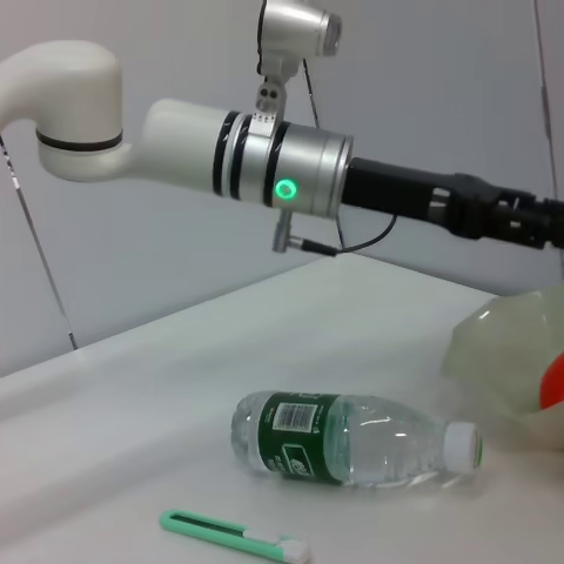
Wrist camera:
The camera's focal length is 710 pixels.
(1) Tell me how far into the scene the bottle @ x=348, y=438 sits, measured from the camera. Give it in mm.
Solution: 485 millimeters
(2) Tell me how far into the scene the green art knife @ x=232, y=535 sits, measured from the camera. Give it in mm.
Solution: 473 millimeters
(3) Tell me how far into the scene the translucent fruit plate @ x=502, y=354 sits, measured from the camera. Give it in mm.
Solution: 581 millimeters
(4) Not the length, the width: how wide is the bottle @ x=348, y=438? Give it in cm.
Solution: 6.1 centimeters
